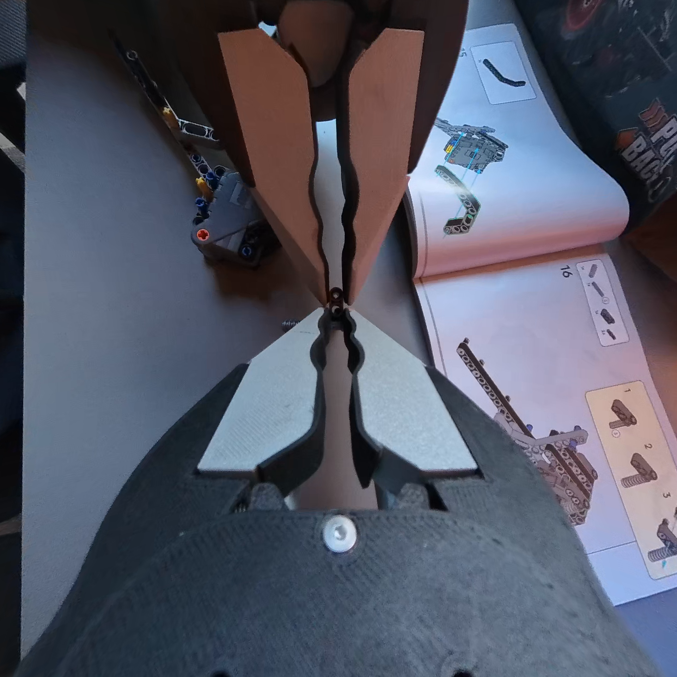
What distance is the grey table at <110, 329> from the camera at? No need to be exact. Don't use digits.

one hundred seventy-five millimetres

Can you measure the dark lego box at <622, 91> to the small black two-hole lego connector at <336, 301>? No need to be exact. Don't use digits.

two hundred twelve millimetres

How much is the distance from the grey table at <110, 329> to the long black beam at <157, 95>? No need to be exact. Don't use digits.

one hundred fifty-four millimetres

Find the depth of the long black beam at <157, 95>. No need to be exact. Don't use digits.

one hundred eighty-three millimetres

I'm trying to tell which is farther from the camera, the small black two-hole lego connector at <336, 301> or the point at <481, 593>.

the small black two-hole lego connector at <336, 301>

Give the depth of the partly built grey lego assembly at <227, 219> relative to the camera. No need to be exact. Don't use digits.

one hundred fifty-five millimetres

